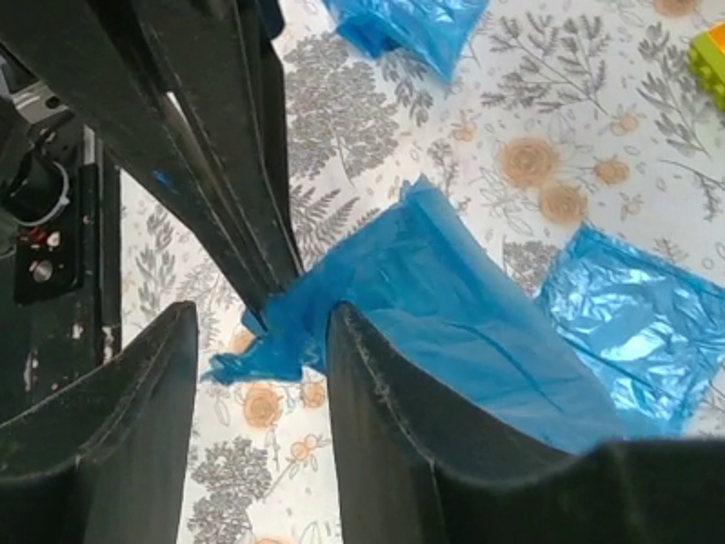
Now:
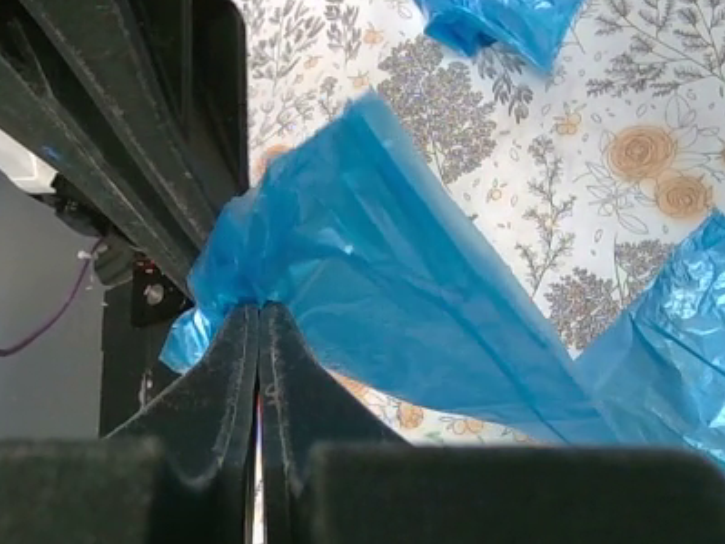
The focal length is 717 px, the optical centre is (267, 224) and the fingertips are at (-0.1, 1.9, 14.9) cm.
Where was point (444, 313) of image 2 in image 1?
[475, 338]
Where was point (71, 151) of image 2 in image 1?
[181, 179]
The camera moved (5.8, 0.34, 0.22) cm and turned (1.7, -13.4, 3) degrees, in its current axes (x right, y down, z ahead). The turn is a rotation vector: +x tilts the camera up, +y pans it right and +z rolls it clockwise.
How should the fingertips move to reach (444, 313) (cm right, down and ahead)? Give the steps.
Match in image 1: (475, 338)
Lens distortion: small
Without the rotation = (475, 338) rotated by (-1.7, 13.4, -3) degrees = (683, 356)
Parallax in x = 683 - 444 = 239 px
Pixels from centre = 683 - 267 = 416 px
Depth = (focal length · move right - pixels from centre · move ahead) / parallax = (717 · 5.8 - 416 · 0.22) / 239 = (4158.6 - 91.52) / 239 = 4067.08 / 239 = 17.0 cm
Right of the camera = (x - centre x) · depth / focal length = (444 - 267) · 17.0 / 717 = 4.2 cm
Down from the camera = (y - centre y) · depth / focal length = (313 - 224) · 17.0 / 717 = 2.1 cm
Offset = (right, down, depth) - fingertips = (4.2, 2.1, 17.0) - (-0.1, 1.9, 14.9) = (4.3, 0.2, 2.1) cm
Would the fingertips close on that exact spot? maybe
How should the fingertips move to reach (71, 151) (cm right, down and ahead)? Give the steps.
Match in image 1: (181, 179)
Lens distortion: small
Without the rotation = (181, 179) rotated by (-1.7, 13.4, -3) degrees = (348, 201)
Parallax in x = 348 - 71 = 277 px
Pixels from centre = 348 - 267 = 81 px
Depth = (focal length · move right - pixels from centre · move ahead) / parallax = (717 · 5.8 - 81 · 0.22) / 277 = (4158.6 - 17.82) / 277 = 4140.78 / 277 = 14.9 cm
Right of the camera = (x - centre x) · depth / focal length = (71 - 267) · 14.9 / 717 = -4.1 cm
Down from the camera = (y - centre y) · depth / focal length = (151 - 224) · 14.9 / 717 = -1.5 cm
Offset = (right, down, depth) - fingertips = (-4.1, -1.5, 14.9) - (-0.1, 1.9, 14.9) = (-4.0, -3.4, 0.0) cm
Would the fingertips close on that exact spot? no
